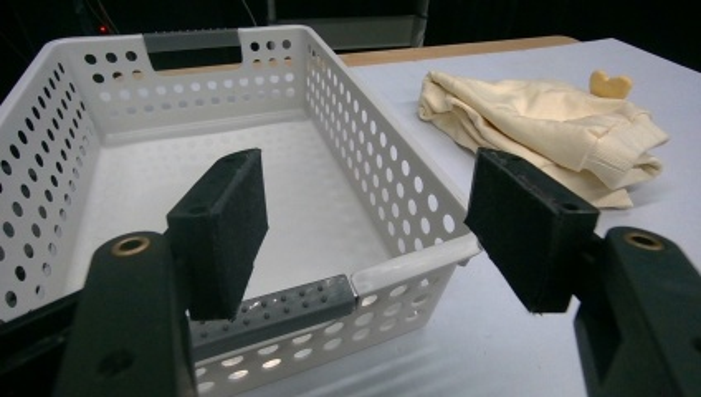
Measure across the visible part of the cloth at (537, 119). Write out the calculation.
True size ≈ 21.5 cm
Endpoints: (431, 72), (657, 174)
Size in pixels = sqrt((657 - 431)^2 + (174 - 72)^2) = 248 px
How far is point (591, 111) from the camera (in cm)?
33.7
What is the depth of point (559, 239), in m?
0.076
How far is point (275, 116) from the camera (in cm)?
36.2
